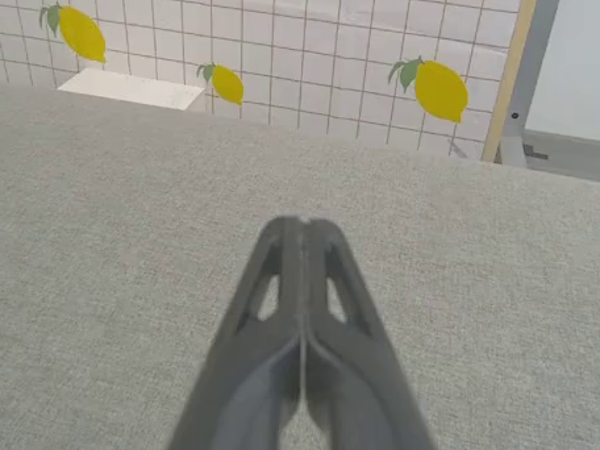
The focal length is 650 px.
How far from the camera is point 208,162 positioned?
44.0cm

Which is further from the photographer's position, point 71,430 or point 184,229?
point 184,229

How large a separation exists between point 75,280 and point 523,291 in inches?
9.30

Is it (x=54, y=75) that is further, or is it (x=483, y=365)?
(x=54, y=75)

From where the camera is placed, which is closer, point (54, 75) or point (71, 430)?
point (71, 430)

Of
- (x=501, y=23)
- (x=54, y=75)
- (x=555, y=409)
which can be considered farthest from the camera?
(x=54, y=75)

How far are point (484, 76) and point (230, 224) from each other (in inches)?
26.02

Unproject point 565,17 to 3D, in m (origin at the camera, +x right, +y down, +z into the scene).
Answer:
(0.430, -0.335, 1.034)

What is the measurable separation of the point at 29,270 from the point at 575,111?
1020mm

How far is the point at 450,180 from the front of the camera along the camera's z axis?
0.454m

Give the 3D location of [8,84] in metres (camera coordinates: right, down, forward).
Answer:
(-0.240, -0.116, 0.524)

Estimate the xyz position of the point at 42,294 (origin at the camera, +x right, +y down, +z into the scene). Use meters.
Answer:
(-0.128, 0.034, 0.325)

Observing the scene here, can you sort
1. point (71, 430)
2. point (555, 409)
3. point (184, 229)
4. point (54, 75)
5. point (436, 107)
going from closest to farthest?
point (71, 430)
point (555, 409)
point (184, 229)
point (436, 107)
point (54, 75)

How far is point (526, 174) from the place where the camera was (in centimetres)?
47.7

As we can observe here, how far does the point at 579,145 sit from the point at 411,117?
36.4 centimetres

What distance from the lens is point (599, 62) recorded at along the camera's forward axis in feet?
3.494

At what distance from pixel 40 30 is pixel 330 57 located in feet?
1.636

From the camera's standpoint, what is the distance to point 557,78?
1094 mm

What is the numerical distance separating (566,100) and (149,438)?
1.036m

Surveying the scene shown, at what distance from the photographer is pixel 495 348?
320mm

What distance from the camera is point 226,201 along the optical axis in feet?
1.318

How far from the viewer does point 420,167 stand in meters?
0.463

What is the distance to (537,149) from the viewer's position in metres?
1.173
